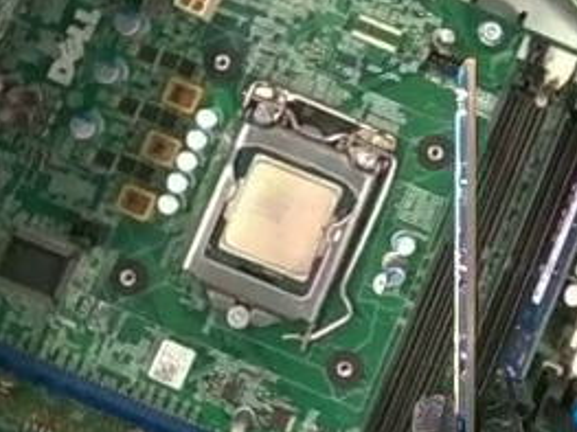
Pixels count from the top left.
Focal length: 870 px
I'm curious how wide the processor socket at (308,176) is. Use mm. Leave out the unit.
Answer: 49
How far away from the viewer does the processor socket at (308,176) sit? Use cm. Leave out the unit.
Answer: 27.7
